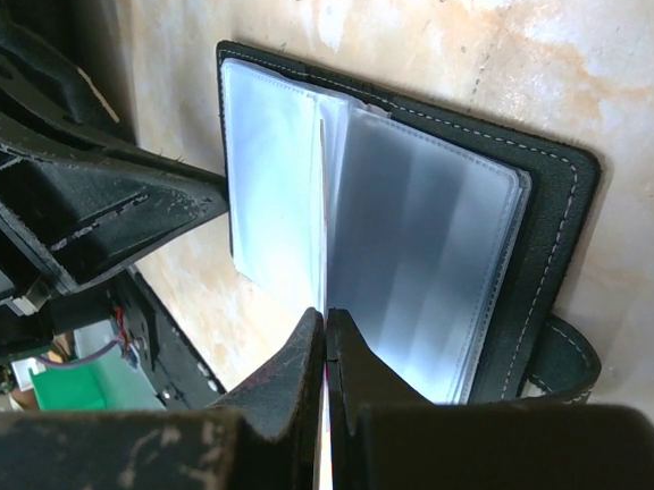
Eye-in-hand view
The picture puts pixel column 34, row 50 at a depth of 29.0 cm.
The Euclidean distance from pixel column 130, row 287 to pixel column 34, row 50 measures 20.9 cm.
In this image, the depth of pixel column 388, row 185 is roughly 15.0 cm.
